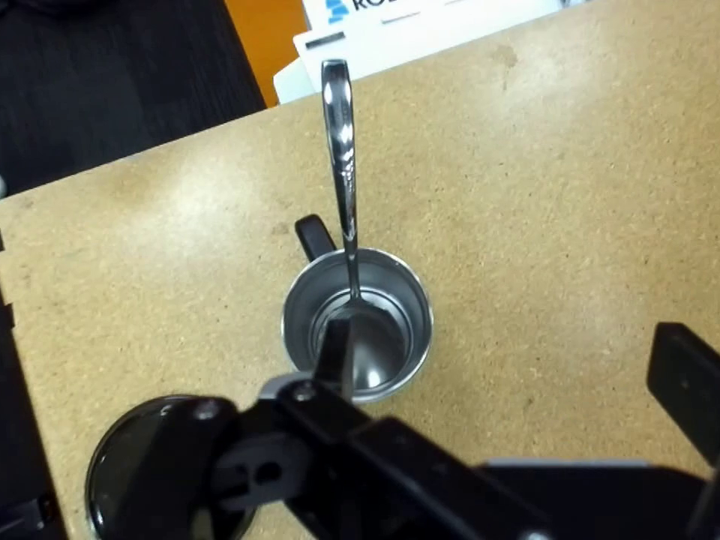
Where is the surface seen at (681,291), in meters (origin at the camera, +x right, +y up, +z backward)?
(0.262, -0.018, -0.431)

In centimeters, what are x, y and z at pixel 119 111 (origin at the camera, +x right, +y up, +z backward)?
(-52.6, 34.9, -125.9)

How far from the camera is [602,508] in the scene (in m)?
0.083

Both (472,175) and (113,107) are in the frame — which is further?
(113,107)

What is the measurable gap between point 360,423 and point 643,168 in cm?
44.3

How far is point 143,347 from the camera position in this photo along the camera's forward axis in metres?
0.426

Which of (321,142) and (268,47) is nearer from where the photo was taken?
(321,142)

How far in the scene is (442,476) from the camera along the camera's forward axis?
0.083 meters

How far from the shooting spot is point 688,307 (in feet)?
1.403

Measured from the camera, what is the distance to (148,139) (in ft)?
4.085

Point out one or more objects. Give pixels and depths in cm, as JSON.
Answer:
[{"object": "cup", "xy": [414, 299], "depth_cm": 34.0}]

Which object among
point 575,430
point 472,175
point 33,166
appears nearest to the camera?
point 575,430

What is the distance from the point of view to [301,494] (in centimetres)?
11.6

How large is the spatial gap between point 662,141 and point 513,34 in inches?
6.30

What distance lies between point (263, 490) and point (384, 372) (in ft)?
0.701

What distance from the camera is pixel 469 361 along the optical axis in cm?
42.1

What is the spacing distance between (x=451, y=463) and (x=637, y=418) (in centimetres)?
39.0

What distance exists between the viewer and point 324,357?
0.436 ft
